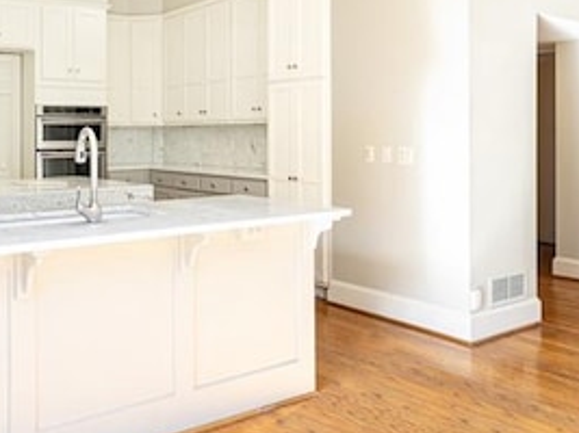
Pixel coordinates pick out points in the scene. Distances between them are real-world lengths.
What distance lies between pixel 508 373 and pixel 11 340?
247 cm

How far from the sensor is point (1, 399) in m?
2.49

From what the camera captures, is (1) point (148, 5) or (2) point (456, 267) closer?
(2) point (456, 267)

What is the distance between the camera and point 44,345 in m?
2.58

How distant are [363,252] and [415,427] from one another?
184 cm

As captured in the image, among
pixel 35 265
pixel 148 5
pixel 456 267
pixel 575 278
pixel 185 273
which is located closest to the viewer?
pixel 35 265

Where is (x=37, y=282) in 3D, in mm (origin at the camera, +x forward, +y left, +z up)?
(2533, 907, -230)

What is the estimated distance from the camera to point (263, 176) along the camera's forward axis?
227 inches

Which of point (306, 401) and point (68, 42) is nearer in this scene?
point (306, 401)

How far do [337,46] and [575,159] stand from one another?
7.65ft

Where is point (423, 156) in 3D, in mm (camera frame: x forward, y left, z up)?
(4333, -829, 380)

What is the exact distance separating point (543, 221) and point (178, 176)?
12.7 ft

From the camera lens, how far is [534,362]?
3.92 metres

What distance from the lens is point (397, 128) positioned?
445 centimetres

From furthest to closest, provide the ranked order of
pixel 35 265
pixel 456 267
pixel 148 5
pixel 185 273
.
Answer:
pixel 148 5, pixel 456 267, pixel 185 273, pixel 35 265

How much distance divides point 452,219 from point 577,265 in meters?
2.19

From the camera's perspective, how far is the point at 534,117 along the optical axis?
450 centimetres

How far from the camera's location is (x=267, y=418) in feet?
10.4

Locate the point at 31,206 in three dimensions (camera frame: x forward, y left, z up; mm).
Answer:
(4431, 1647, 72)

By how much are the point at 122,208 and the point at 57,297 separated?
0.61 metres

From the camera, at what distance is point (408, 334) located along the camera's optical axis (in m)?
4.39

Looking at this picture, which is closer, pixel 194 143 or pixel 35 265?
pixel 35 265

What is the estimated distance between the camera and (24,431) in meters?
2.56
